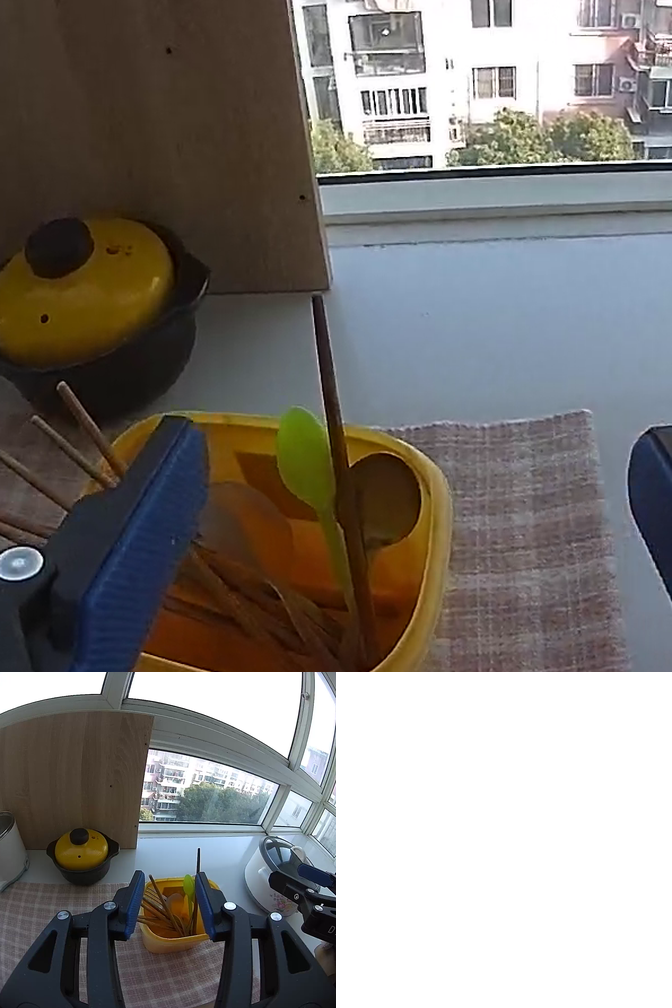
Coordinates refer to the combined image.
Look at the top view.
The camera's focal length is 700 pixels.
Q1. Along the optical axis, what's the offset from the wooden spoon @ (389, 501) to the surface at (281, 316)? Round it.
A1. 0.28 m

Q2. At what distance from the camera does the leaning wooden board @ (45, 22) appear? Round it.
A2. 0.44 m

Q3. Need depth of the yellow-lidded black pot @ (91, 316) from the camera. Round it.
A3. 0.44 m

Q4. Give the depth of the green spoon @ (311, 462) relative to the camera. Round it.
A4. 0.27 m

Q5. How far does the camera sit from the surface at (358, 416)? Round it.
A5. 0.47 m

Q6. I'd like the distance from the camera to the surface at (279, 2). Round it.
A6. 0.42 m

